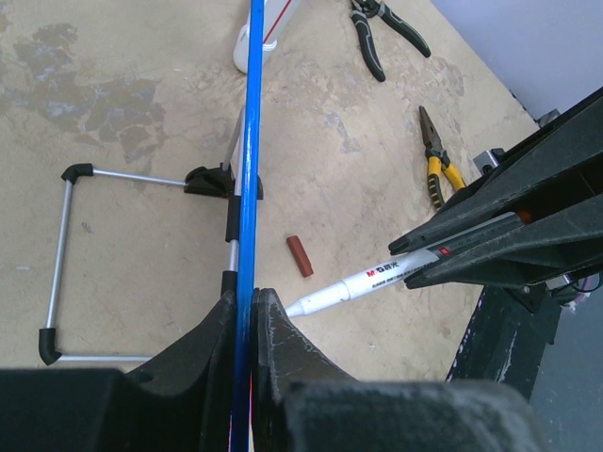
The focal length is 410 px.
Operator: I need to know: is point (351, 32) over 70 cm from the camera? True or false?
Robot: false
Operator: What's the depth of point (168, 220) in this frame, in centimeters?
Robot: 34.9 cm
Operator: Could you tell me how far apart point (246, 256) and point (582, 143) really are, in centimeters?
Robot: 14.1 cm
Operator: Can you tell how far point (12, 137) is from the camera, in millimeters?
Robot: 306 mm
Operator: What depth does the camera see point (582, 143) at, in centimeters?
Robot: 16.8 cm
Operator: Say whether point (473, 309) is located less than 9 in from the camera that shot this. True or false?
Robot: false
